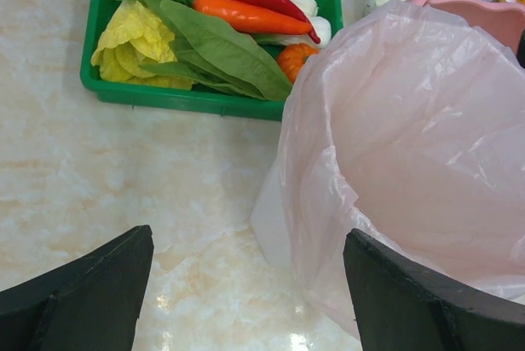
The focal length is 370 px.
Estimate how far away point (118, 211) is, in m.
0.468
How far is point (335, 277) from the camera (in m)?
0.283
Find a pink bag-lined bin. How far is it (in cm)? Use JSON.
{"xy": [431, 148], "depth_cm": 34.8}
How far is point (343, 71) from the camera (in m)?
0.267
